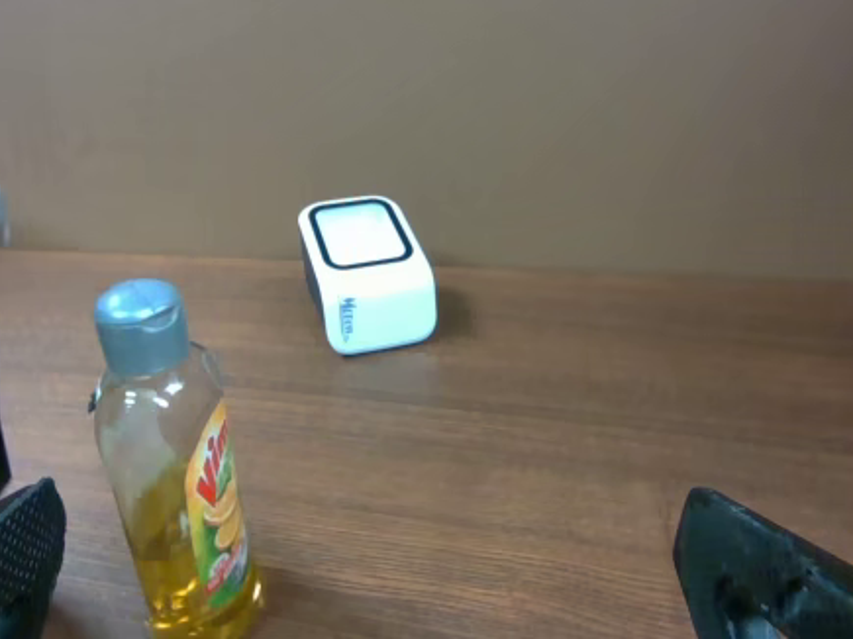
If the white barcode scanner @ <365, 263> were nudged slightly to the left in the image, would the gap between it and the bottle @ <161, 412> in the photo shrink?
yes

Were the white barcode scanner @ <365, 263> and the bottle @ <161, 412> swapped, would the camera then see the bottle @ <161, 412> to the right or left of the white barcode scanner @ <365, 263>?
right

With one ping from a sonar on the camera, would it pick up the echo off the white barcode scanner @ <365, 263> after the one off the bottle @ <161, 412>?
yes

